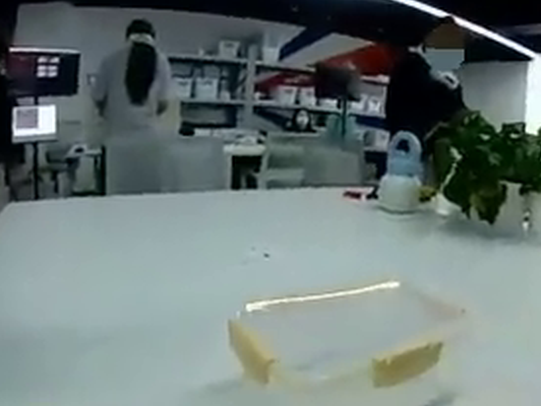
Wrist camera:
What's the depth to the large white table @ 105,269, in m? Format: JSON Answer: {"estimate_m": 0.58}
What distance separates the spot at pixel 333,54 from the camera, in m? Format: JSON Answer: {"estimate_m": 5.84}
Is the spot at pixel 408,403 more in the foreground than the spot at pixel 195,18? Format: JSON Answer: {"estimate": true}
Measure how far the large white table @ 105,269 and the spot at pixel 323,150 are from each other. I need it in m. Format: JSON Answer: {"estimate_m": 2.48}
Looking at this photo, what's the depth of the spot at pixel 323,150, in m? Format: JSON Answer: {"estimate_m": 2.94}
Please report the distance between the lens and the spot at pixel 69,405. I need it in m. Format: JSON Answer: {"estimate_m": 0.27}
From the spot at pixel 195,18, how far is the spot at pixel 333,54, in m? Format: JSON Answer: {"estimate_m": 2.06}
